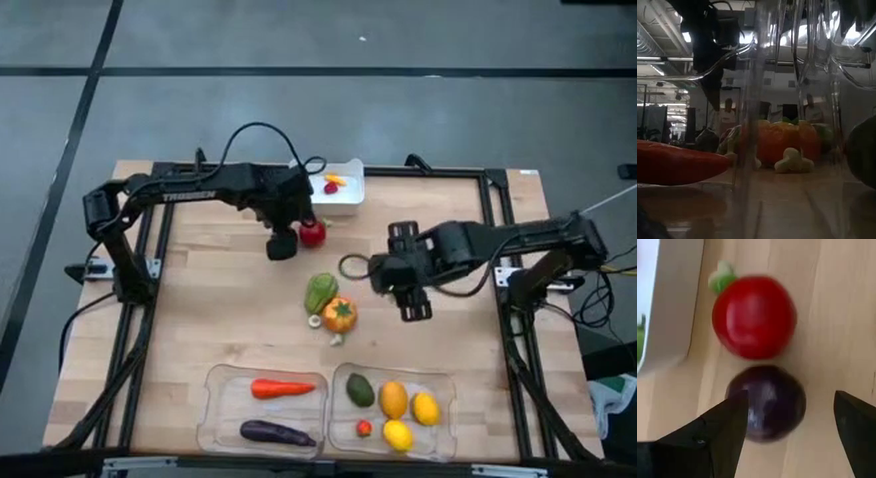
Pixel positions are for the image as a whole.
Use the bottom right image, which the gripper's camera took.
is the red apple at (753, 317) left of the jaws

yes

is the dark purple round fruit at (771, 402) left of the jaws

yes

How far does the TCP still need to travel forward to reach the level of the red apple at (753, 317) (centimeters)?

about 5.9 cm

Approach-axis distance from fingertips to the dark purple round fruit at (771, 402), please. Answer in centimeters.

about 4.8 cm

